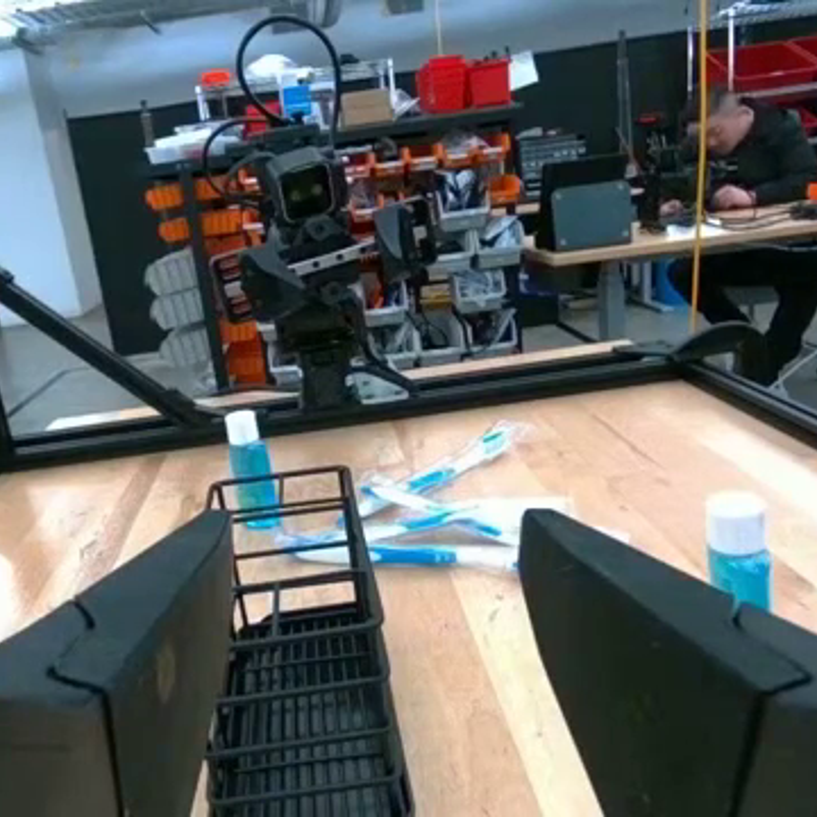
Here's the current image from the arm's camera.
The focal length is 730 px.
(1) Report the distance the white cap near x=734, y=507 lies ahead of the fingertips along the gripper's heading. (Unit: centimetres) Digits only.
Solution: 18.2
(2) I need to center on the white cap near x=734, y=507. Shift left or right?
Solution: right
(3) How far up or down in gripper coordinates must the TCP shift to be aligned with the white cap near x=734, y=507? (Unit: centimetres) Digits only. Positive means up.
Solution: -9.3
